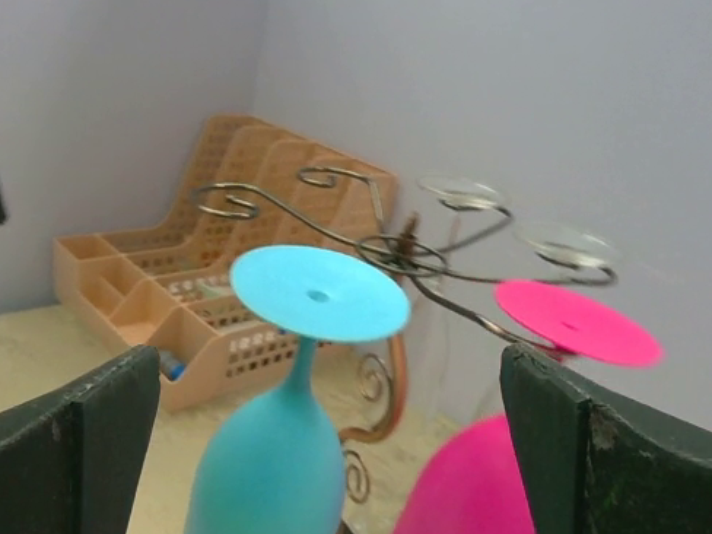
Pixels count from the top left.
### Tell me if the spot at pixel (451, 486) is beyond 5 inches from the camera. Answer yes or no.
Yes.

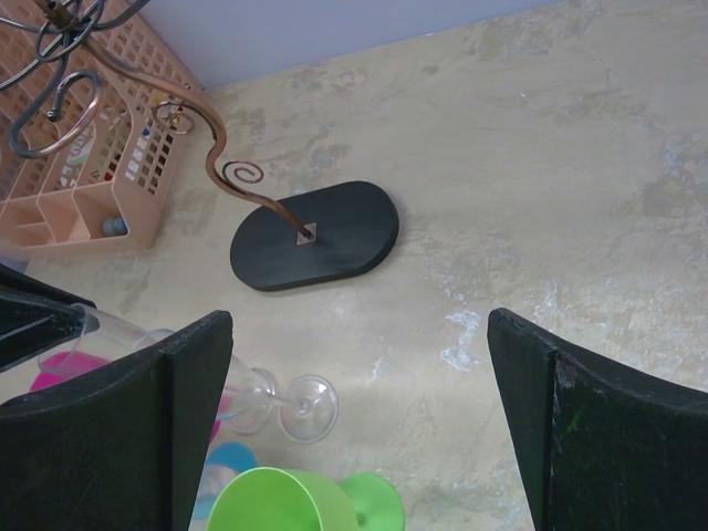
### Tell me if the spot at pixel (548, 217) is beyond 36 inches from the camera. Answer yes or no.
No.

